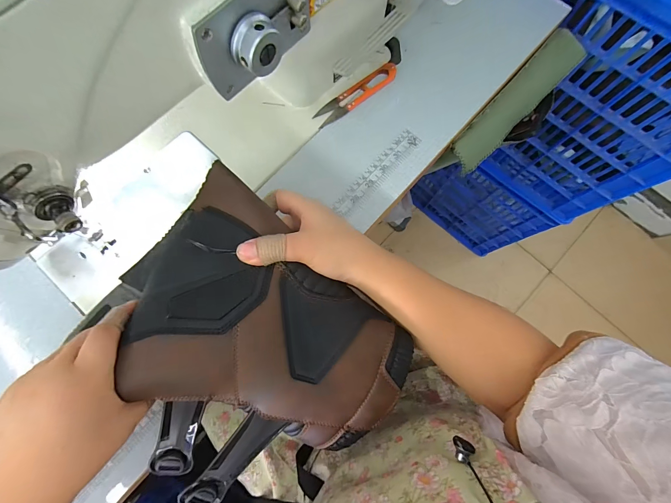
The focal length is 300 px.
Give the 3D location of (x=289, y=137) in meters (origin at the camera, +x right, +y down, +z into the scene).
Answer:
(-0.056, -0.137, 0.362)

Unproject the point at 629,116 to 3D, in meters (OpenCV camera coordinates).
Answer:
(0.447, -0.206, 0.458)

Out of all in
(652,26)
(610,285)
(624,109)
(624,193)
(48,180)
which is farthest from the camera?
(610,285)

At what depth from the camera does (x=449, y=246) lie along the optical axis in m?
1.098

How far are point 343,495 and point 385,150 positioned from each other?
13.69 inches

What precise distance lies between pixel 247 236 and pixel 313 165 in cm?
14.3

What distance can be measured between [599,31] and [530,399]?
0.503 meters

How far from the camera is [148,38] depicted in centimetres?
18.6

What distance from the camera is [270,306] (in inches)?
9.61

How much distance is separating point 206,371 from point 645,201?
1.427 metres

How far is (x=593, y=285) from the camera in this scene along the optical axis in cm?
132.7

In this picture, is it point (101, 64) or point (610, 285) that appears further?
point (610, 285)

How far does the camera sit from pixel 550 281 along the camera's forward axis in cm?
102.9

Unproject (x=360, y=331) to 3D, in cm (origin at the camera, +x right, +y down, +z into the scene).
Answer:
(2.2, 6.8, 25.9)

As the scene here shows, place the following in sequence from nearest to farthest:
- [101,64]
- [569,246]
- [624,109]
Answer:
1. [101,64]
2. [624,109]
3. [569,246]

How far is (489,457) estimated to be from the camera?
0.223 meters

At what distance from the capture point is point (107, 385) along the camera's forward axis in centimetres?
21.4

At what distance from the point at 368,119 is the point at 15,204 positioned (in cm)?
32.9

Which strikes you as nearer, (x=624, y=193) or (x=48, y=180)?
(x=48, y=180)

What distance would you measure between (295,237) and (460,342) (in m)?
0.168

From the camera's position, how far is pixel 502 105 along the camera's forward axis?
0.393 meters

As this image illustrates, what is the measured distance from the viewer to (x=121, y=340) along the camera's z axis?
22.6cm

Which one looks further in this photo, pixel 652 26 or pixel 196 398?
pixel 652 26
